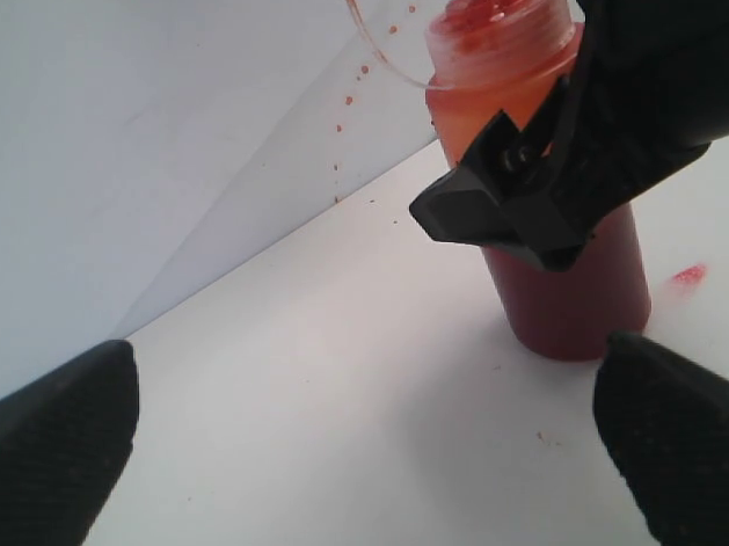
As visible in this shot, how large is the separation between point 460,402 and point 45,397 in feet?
0.768

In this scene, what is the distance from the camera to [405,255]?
16.13 inches

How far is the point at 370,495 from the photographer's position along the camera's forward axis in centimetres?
27.5

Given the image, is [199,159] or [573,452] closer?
[573,452]

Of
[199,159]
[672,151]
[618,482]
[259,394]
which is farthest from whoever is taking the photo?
[199,159]

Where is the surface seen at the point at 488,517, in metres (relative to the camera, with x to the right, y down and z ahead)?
(0.052, 0.101, 0.245)

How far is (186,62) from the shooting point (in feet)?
1.320

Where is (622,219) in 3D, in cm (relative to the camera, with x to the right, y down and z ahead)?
(10.8, -2.2, 24.0)

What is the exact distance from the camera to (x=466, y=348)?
31.9 cm

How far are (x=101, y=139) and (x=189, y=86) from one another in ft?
0.238

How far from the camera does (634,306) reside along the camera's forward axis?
0.879ft

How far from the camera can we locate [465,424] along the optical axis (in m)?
0.283

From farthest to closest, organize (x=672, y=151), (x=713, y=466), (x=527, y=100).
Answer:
1. (x=527, y=100)
2. (x=672, y=151)
3. (x=713, y=466)

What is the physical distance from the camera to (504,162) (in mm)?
184

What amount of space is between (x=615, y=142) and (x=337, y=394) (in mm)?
221

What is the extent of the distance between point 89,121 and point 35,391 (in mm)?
361

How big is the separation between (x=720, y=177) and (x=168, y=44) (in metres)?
0.365

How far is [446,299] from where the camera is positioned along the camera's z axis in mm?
356

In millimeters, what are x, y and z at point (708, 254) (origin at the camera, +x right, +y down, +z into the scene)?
(179, -10, 300)

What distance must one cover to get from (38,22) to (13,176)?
104mm

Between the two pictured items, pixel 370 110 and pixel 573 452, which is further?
pixel 370 110

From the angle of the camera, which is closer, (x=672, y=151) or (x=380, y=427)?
(x=672, y=151)

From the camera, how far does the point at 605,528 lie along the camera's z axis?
223 mm
